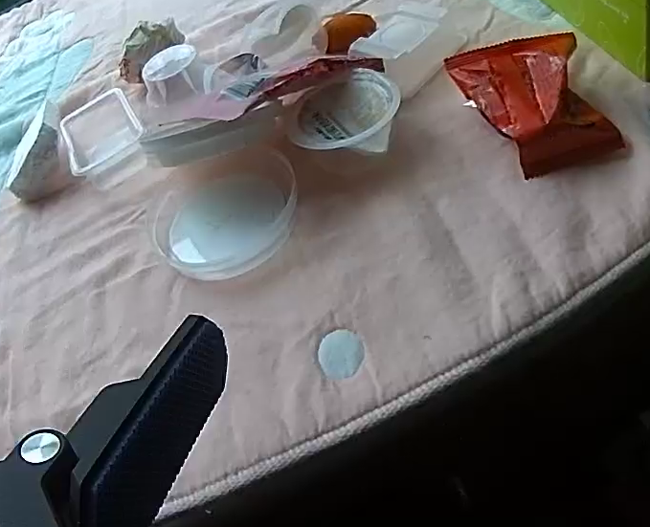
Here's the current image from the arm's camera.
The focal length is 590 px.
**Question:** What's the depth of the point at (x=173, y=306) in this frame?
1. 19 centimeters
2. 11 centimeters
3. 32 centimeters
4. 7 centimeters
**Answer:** 3

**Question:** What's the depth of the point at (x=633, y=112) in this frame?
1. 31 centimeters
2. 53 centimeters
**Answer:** 1

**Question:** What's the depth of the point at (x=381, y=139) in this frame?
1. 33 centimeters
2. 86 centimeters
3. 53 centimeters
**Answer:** 1

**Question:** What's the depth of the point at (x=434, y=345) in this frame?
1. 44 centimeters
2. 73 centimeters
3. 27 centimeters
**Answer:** 3

